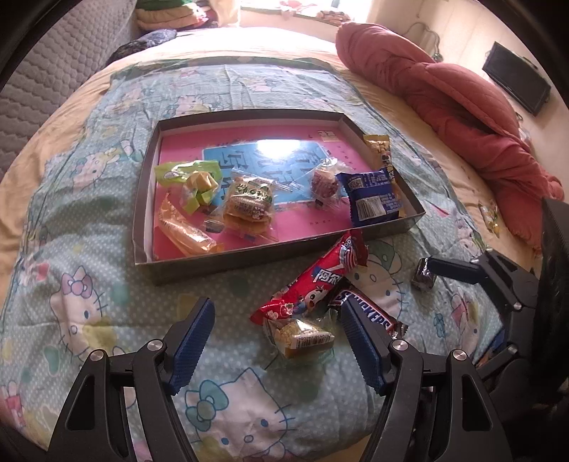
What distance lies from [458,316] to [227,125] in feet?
1.321

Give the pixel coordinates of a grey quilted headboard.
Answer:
(53, 71)

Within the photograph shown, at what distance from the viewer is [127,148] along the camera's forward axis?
9.43 inches

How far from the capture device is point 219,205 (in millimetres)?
213

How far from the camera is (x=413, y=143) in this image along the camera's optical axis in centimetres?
38.3

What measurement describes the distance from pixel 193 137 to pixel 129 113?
7.51 inches

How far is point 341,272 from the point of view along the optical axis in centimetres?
16.9

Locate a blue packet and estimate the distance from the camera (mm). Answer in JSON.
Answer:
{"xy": [373, 199], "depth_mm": 208}

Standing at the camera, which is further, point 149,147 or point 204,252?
point 149,147

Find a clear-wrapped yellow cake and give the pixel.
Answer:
[302, 336]

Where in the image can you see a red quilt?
(444, 99)

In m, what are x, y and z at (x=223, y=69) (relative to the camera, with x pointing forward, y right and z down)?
(0.422, -0.147, -0.451)

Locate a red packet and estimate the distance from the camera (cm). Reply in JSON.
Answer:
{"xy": [313, 284], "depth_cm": 16.1}

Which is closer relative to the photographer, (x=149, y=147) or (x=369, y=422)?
(x=369, y=422)

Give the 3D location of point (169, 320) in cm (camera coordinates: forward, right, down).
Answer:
(14.7, -8.5, 5.9)

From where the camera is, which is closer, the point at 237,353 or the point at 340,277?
the point at 237,353

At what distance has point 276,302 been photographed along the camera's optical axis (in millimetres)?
156

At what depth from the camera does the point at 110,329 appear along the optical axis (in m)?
0.124

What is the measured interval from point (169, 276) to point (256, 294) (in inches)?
2.89

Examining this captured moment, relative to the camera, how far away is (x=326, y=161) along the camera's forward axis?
0.224m

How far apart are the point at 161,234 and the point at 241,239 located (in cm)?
7.5

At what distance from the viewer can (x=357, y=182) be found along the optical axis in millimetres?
204

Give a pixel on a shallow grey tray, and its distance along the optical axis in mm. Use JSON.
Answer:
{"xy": [142, 213], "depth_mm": 173}
